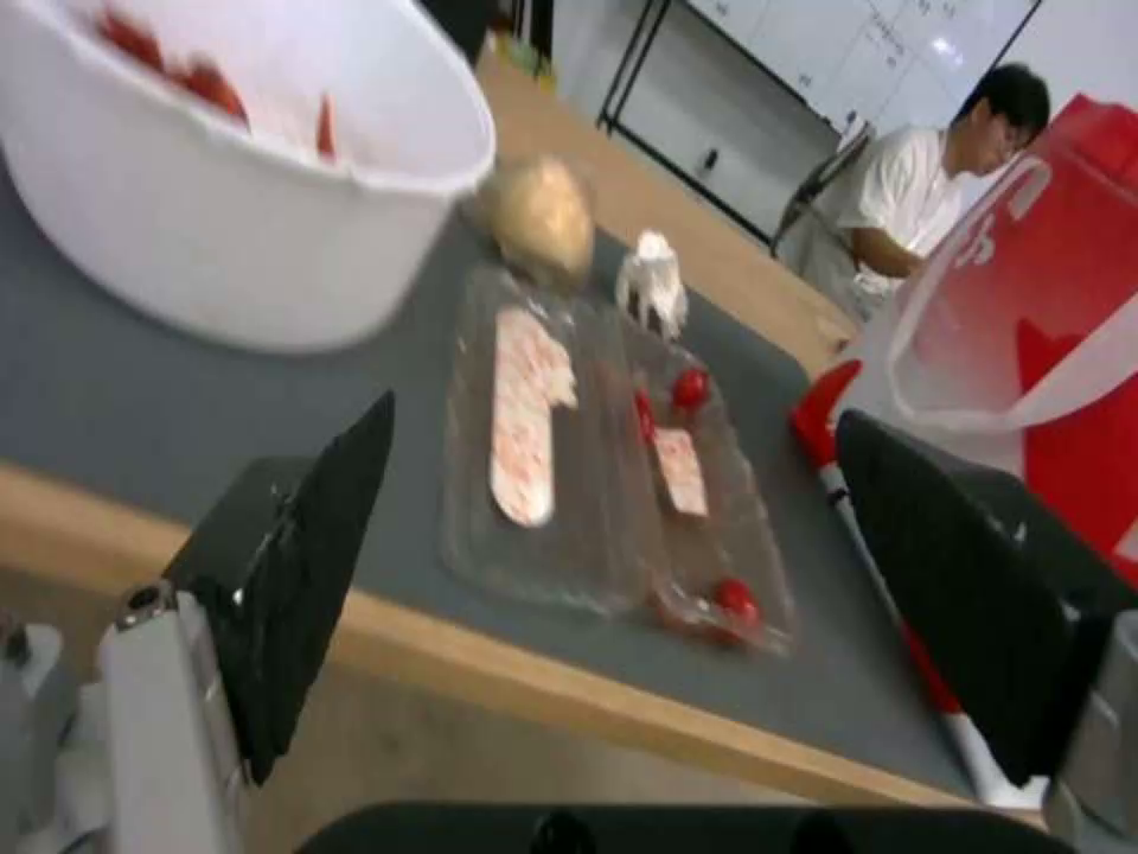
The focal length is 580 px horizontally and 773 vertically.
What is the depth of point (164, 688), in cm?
6.4
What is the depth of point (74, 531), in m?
0.20
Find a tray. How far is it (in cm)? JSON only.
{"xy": [594, 555], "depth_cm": 31.5}
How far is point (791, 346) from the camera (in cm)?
71.3
